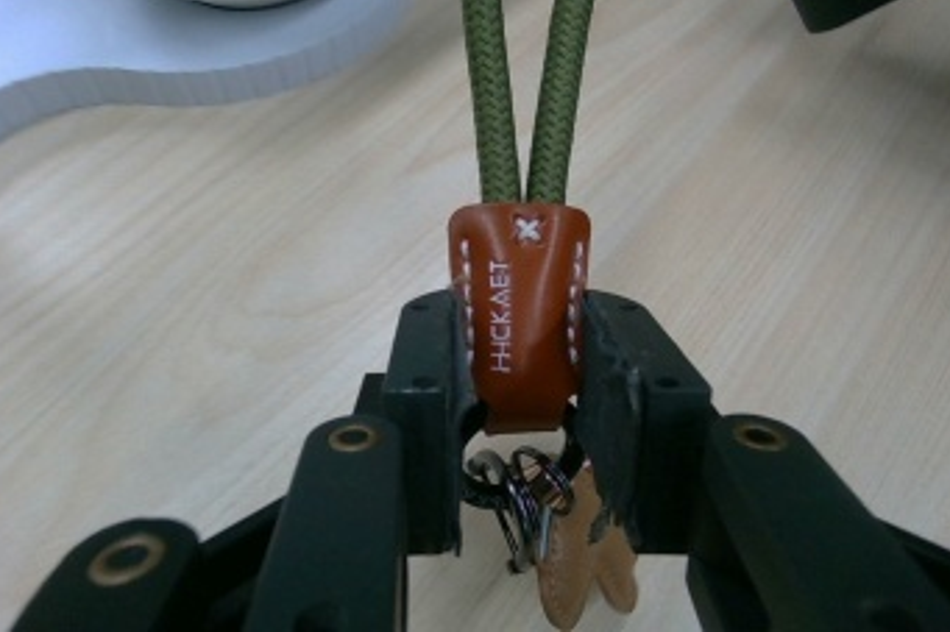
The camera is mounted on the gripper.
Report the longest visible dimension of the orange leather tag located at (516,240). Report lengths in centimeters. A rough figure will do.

3 cm

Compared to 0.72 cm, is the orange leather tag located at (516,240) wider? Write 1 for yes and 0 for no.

1

